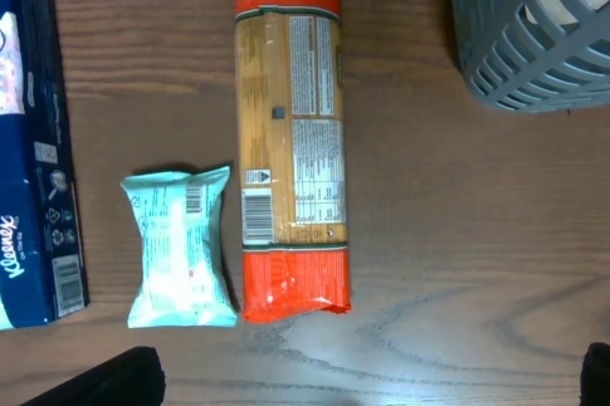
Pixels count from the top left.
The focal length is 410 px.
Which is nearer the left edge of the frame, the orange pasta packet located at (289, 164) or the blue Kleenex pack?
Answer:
The blue Kleenex pack.
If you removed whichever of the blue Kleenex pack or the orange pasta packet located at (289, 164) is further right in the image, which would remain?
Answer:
The blue Kleenex pack.
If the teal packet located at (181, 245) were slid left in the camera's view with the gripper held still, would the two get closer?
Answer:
No.
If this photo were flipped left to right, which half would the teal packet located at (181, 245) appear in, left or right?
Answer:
Right.
